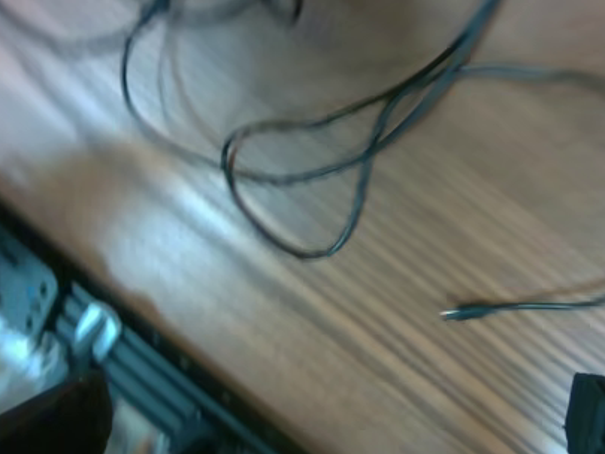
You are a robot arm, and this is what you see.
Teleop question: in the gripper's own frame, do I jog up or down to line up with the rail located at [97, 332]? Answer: Move down.
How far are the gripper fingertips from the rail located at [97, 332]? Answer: Distance from the fingertips to the rail located at [97, 332]: 0.308 meters.
